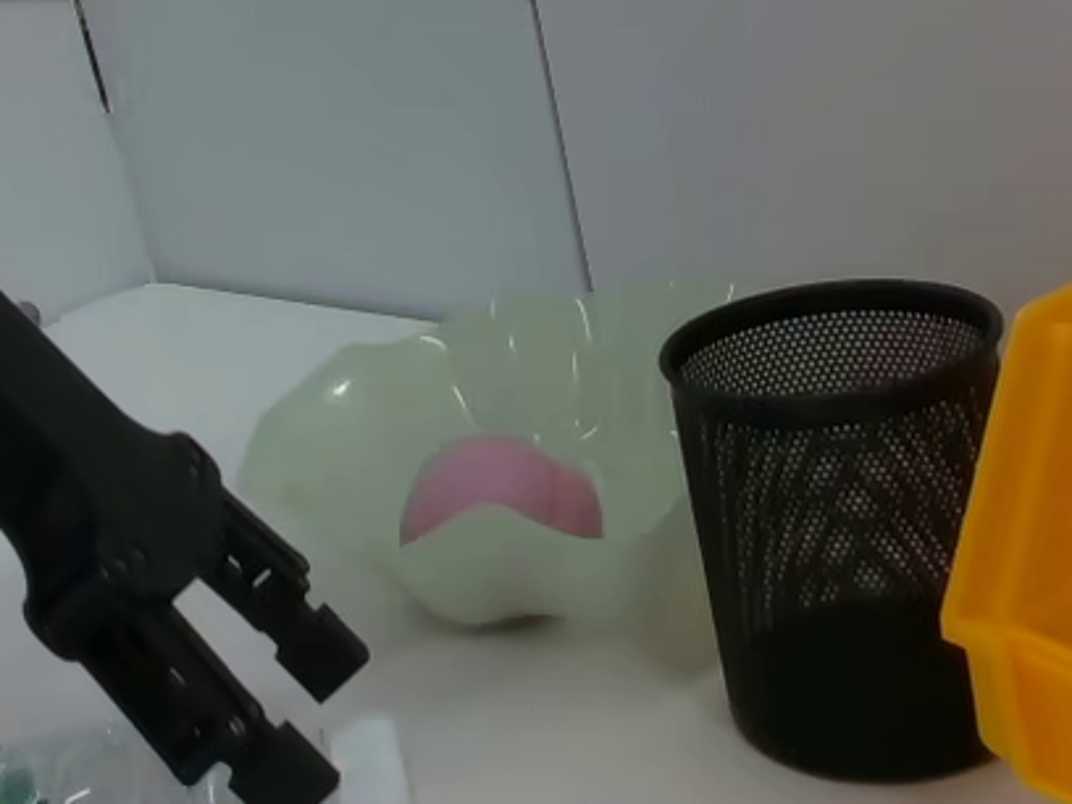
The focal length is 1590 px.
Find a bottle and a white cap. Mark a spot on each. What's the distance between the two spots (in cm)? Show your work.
Bottle: at (82, 802), depth ≈ 38.4 cm
White cap: at (374, 797), depth ≈ 38.8 cm
Offset across the image ≈ 7.0 cm
Depth offset = 38.8 − 38.4 = 0.4 cm
Straight-line distance = √(offset across the image² + depth offset²) = √(7.0² + 0.4²) = 7.0 cm
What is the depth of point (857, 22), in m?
0.588
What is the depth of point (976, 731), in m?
0.391
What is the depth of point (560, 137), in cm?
73.3
